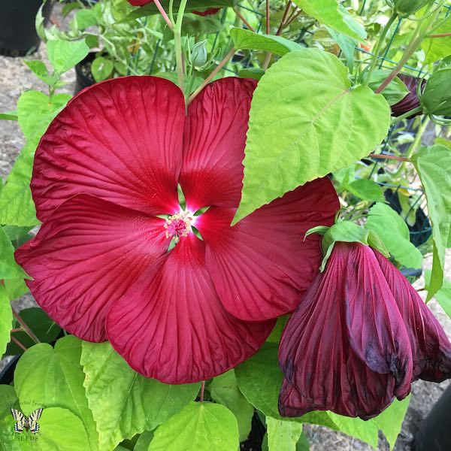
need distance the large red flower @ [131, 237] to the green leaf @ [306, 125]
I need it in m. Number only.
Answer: 0.149
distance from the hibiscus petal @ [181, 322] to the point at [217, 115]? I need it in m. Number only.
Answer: 0.132
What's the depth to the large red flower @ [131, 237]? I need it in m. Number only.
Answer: 0.553
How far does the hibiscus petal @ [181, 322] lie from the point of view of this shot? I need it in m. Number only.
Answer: 0.528
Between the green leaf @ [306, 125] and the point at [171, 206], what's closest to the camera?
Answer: green leaf @ [306, 125]
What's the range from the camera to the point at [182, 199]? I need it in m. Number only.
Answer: 0.590
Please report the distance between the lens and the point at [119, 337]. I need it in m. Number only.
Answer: 0.526
